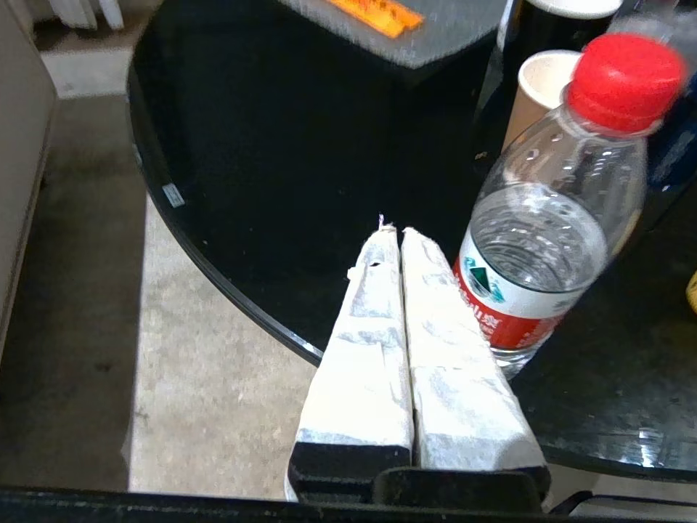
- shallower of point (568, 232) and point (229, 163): point (568, 232)
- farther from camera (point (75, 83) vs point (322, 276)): point (75, 83)
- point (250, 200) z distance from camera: 39.1 cm
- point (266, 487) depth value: 65.6 cm
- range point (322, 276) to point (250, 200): 9.7 cm
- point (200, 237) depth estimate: 36.5 cm
